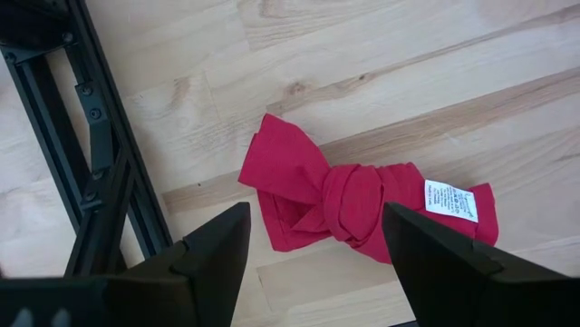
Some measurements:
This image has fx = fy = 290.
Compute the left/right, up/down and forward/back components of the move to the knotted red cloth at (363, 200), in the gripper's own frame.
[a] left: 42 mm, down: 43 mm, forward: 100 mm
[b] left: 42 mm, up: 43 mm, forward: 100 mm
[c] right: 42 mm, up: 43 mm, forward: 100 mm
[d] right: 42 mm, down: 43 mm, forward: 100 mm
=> d
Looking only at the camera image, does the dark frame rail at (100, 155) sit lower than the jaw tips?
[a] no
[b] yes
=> a
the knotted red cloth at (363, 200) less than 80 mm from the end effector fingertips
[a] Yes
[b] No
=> b
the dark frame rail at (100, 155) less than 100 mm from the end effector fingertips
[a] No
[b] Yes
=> a
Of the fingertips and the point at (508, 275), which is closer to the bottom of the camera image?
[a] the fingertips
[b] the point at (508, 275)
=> b
